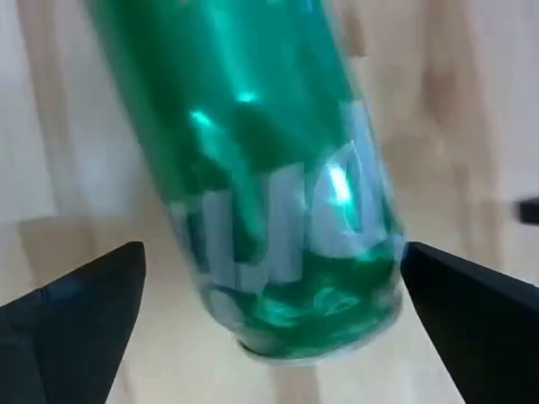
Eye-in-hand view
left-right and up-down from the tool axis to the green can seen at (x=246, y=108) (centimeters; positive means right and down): -1.1, -4.7
